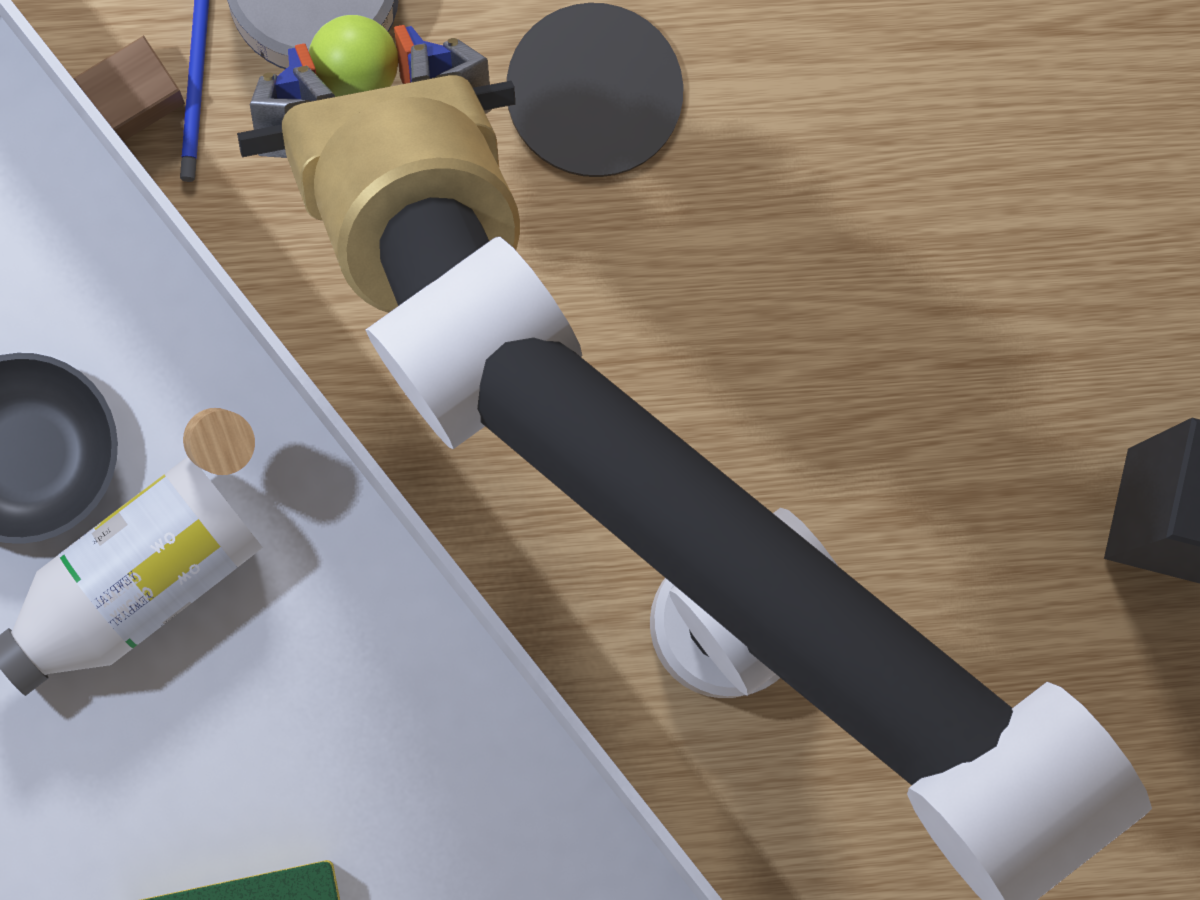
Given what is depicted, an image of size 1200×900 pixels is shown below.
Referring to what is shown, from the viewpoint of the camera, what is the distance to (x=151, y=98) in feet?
3.87

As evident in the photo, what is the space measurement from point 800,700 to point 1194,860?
0.682ft

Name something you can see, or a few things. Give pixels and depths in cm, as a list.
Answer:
- ball (354,55): 105.6 cm
- coaster (595,89): 121.7 cm

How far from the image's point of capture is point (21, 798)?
3.785 feet

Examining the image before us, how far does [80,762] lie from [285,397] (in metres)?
0.20

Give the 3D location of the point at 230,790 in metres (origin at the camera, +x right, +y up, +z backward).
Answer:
(-0.176, -0.162, -1.160)

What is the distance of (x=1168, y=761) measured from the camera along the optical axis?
1.19 metres

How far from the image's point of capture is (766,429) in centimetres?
120.3

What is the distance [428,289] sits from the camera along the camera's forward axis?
35.33 inches

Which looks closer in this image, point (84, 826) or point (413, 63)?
point (413, 63)

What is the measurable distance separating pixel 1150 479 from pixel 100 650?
1.634ft

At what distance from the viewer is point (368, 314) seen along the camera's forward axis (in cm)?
119.8

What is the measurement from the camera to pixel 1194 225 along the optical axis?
1.23 metres

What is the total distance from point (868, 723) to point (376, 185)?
28.8cm

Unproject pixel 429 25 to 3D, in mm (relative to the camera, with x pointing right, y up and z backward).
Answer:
(-86, 213, -1220)

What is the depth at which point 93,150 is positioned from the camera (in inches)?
47.14

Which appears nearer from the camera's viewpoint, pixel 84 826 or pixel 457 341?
pixel 457 341

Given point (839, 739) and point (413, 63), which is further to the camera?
point (839, 739)
